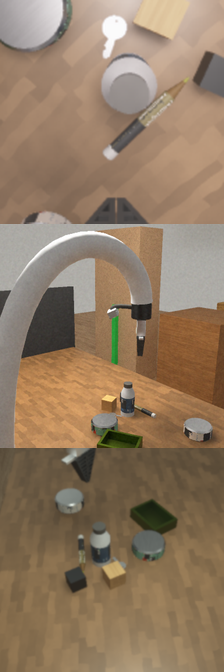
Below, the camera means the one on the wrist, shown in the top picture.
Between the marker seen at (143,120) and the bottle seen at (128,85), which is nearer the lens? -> The bottle
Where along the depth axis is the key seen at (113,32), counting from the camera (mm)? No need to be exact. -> 333 millimeters
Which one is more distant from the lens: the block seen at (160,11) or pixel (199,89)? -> Pixel (199,89)
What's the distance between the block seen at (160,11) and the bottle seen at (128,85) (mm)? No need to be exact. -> 101 millimeters
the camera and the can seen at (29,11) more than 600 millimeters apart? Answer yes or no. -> No
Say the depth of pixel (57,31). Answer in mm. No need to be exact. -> 305 millimeters
